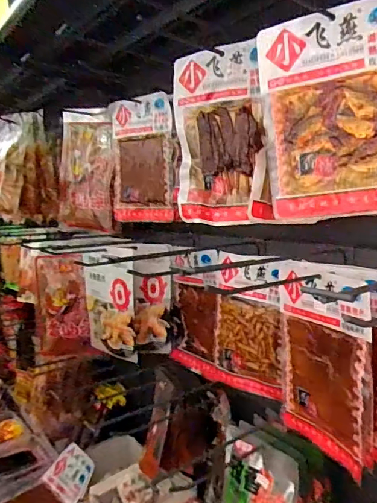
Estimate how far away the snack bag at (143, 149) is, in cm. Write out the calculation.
Edges: (141, 96), (146, 222)
Physical span ≈ 25.4 cm
Span in the image = √((146 - 141)² + (222 - 96)²) = 126 px
Focal length ≈ 420 px
Depth = focal length · physical span / span in the image = 420 · 25.4 / 126 = 84.7 cm
